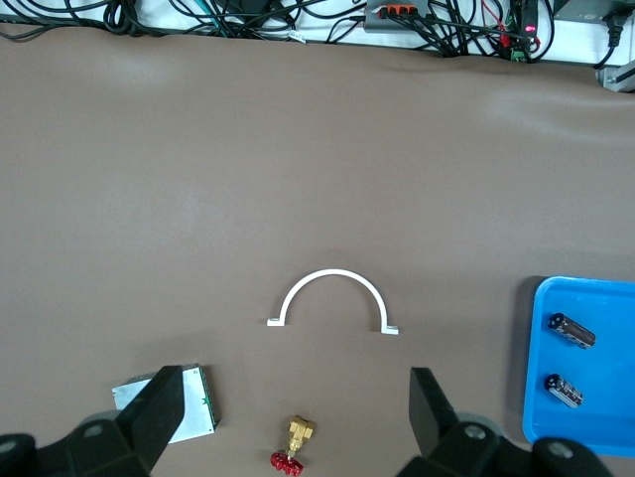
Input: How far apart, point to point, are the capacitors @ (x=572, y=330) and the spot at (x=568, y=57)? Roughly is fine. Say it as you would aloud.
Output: Seventeen inches.
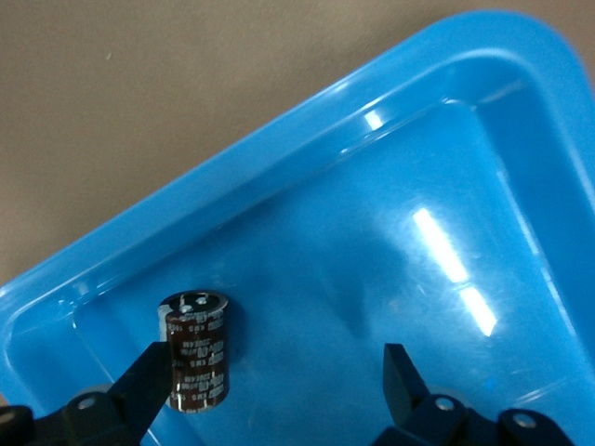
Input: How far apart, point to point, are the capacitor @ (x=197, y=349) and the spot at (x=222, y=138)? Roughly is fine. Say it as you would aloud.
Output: Four inches.
